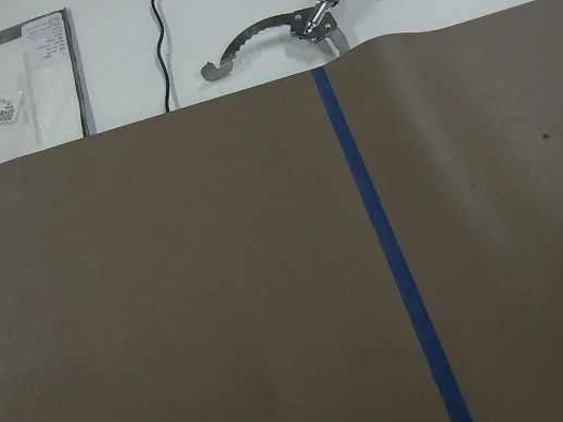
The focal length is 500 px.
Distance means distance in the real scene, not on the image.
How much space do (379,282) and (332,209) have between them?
0.184 ft

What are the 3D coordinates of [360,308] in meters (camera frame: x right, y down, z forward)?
(0.045, 0.056, 0.288)

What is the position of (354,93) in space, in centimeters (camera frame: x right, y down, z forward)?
(5.2, -8.5, 36.0)

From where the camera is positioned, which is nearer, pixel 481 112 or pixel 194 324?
pixel 194 324

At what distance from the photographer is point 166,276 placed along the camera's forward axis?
12.56 inches

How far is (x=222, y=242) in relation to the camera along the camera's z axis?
32.3 cm

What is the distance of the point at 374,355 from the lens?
0.902 feet

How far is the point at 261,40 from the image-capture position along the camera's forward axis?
55.1 centimetres

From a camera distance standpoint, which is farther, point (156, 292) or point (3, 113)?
point (3, 113)

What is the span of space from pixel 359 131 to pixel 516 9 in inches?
6.45

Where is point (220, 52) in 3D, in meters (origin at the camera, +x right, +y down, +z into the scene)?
(-0.067, -0.174, 0.554)

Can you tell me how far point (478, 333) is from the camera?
0.886ft

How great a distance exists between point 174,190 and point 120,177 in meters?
0.043

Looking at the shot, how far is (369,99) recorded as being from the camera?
0.355 m

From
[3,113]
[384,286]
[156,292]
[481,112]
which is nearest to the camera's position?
[384,286]

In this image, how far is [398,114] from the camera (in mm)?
345

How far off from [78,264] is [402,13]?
1.362ft

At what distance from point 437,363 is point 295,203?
128mm

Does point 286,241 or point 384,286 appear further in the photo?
point 286,241

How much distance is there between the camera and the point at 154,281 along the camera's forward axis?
0.319 m

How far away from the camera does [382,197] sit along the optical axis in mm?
318

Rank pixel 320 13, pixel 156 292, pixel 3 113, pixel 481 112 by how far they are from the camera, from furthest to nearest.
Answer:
pixel 3 113 → pixel 320 13 → pixel 481 112 → pixel 156 292

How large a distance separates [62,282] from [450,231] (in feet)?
0.803
